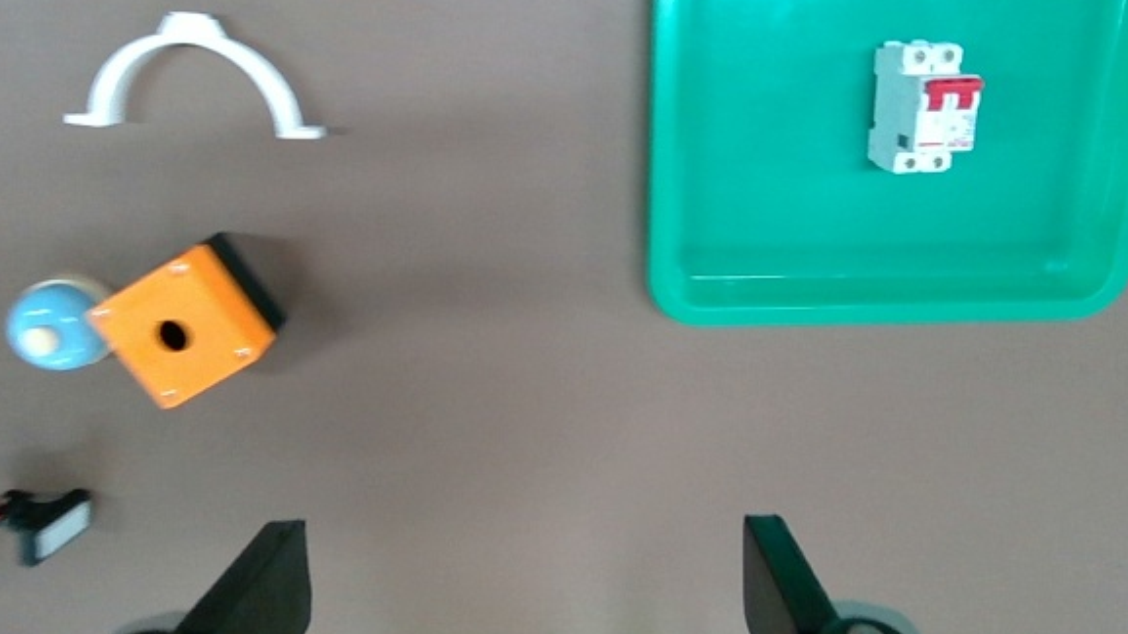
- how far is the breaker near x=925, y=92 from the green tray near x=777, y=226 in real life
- 0.130 meters
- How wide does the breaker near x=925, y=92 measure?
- 0.062 meters
